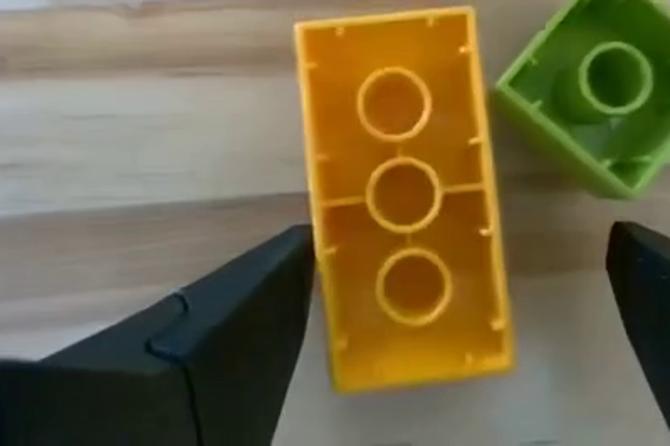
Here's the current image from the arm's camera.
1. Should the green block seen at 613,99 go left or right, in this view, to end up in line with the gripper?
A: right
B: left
B
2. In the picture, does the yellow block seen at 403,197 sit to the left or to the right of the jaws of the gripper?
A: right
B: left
B
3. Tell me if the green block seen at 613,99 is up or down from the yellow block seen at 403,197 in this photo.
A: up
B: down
A
